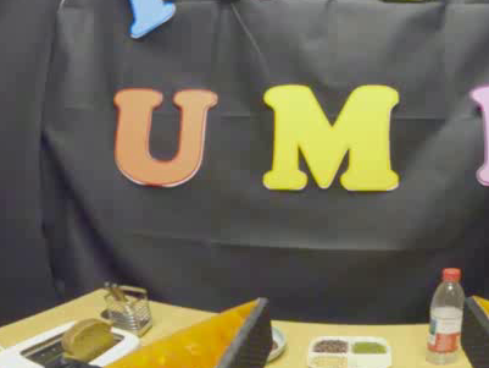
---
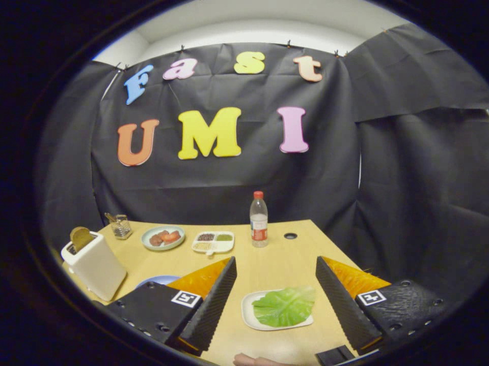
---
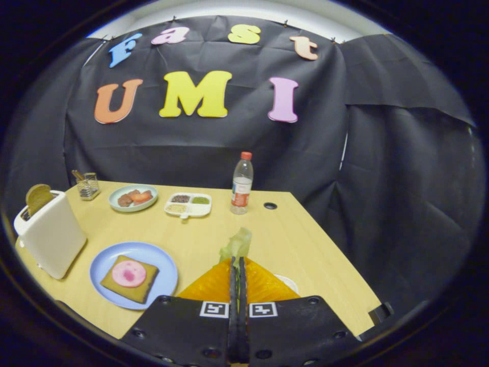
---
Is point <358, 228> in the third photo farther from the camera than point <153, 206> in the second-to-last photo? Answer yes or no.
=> no
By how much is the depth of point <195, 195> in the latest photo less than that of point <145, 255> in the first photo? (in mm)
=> 471 mm
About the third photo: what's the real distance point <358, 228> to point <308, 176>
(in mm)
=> about 461 mm
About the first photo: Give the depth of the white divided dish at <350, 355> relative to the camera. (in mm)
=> about 678 mm
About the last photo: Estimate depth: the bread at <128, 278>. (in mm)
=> about 194 mm
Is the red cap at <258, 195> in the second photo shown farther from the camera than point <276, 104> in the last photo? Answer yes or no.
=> no
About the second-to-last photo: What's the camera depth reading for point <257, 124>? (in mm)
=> about 838 mm
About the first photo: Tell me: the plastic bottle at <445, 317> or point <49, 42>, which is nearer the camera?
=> the plastic bottle at <445, 317>
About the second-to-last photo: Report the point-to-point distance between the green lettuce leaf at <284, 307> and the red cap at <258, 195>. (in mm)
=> about 391 mm
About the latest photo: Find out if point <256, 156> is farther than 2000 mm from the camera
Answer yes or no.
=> no
